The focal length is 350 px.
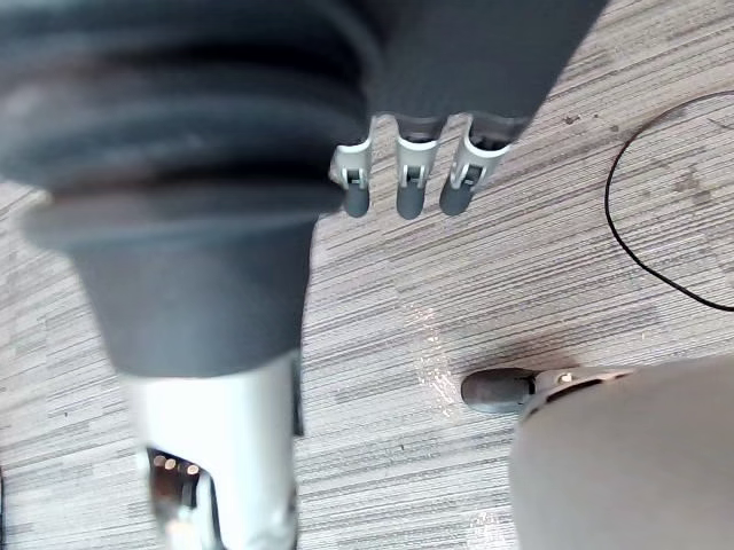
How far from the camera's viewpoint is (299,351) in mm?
67

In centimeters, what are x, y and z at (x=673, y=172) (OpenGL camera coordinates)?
(48.4, 17.9, -53.1)

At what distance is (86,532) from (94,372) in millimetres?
348

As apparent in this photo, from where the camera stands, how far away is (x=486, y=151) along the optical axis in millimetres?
121

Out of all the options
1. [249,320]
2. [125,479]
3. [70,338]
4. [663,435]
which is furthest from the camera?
[70,338]

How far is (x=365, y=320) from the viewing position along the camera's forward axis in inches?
25.48

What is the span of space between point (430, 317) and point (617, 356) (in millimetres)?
276

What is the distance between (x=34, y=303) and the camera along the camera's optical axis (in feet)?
3.193

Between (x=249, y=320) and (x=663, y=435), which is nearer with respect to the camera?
(x=249, y=320)

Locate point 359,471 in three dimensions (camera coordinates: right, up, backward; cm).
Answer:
(0.2, -31.5, -59.8)

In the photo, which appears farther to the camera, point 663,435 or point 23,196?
point 23,196

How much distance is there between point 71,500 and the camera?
791mm

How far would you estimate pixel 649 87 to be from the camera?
0.567 m

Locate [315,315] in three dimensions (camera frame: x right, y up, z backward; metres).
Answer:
(-0.083, -0.053, -0.681)

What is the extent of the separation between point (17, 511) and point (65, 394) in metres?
0.317

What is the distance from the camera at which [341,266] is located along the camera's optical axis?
2.247 feet

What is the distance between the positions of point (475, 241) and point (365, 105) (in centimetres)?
58.5

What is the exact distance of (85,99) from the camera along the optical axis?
0.045m

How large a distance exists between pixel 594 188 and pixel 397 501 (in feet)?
1.978

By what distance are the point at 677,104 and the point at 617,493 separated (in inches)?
26.26

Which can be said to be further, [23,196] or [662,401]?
[23,196]

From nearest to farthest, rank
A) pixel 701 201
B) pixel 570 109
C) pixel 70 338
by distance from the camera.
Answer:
pixel 701 201
pixel 570 109
pixel 70 338

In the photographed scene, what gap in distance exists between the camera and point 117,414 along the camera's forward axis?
0.797 m
